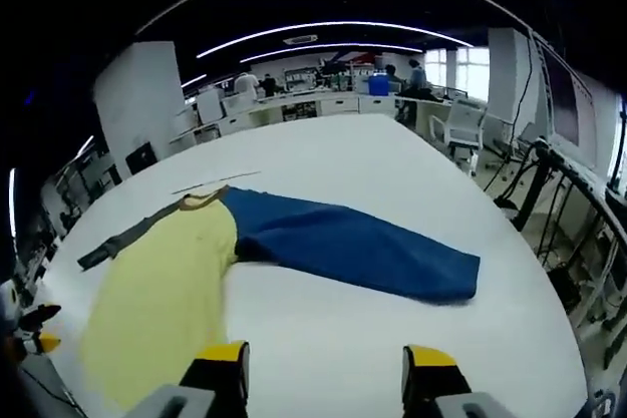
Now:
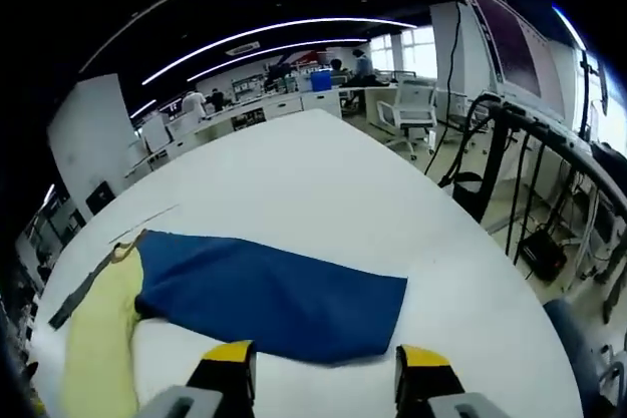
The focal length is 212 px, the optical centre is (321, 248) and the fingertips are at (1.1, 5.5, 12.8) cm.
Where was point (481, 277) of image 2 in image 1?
[525, 279]
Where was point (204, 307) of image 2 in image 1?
[320, 255]
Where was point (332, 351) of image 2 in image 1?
[433, 296]
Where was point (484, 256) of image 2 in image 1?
[528, 267]
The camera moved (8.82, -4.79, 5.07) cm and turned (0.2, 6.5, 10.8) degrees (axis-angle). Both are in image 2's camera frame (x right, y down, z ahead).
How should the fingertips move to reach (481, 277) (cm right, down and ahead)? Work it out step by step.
Same point in image 1: (525, 279)
Lens distortion: too large to triangulate
Depth ≈ 15.9 cm
Right of the camera ≈ 15.2 cm
Down from the camera ≈ 2.7 cm
From the fingertips = (right, down, depth) - fingertips = (15.2, 2.7, 15.9) - (1.1, 5.5, 12.8) = (14.1, -2.8, 3.1) cm
Between the fingers? no
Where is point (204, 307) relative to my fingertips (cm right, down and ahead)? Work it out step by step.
Same point in image 1: (320, 255)
Lens distortion: too large to triangulate
Depth ≈ 18.9 cm
Right of the camera ≈ -12.2 cm
Down from the camera ≈ 6.1 cm
From the fingertips = (right, down, depth) - fingertips = (-12.2, 6.1, 18.9) - (1.1, 5.5, 12.8) = (-13.3, 0.6, 6.1) cm
Between the fingers? no
